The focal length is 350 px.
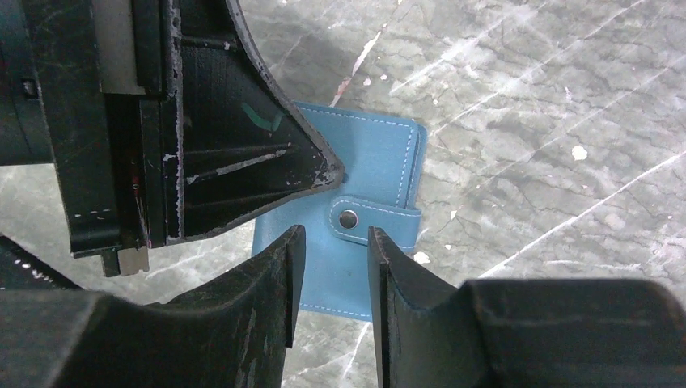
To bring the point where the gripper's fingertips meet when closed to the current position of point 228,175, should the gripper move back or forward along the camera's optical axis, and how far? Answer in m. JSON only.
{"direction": "back", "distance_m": 0.024}

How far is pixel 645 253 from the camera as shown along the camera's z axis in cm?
17.7

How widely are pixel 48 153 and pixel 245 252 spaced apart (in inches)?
4.68

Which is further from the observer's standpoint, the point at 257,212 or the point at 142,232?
the point at 257,212

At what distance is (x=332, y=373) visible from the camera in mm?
203

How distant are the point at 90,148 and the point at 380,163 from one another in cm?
11.7

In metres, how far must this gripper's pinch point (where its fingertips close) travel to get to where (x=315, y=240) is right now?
0.029

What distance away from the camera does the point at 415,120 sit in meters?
0.180

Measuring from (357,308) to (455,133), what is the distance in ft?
0.333

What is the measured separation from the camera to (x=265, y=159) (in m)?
0.131

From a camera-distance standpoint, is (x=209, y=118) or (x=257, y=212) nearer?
(x=209, y=118)

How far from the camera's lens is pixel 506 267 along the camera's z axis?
7.28 inches

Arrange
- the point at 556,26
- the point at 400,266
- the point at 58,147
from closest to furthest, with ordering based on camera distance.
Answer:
1. the point at 58,147
2. the point at 400,266
3. the point at 556,26

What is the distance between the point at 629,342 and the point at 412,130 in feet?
0.470

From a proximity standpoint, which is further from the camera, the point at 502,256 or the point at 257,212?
the point at 502,256

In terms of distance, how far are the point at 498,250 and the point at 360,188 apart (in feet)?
0.267

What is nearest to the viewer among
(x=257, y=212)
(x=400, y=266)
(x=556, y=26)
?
(x=400, y=266)

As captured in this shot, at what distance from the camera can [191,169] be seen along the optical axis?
110mm

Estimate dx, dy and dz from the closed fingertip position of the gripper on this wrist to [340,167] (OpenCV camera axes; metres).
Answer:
(0.002, -0.030, 0.009)

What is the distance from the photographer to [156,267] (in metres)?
0.206

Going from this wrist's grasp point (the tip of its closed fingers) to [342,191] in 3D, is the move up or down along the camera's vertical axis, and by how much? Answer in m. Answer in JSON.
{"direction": "up", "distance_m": 0.019}

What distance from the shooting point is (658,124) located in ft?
0.554

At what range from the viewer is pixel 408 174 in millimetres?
169

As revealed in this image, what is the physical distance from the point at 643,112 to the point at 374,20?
0.457 ft

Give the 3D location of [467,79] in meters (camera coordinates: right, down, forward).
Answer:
(0.059, -0.056, 0.175)

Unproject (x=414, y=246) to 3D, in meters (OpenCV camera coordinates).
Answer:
(0.033, 0.027, 0.175)

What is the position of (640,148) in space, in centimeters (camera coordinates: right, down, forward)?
(14.3, -2.2, 17.1)
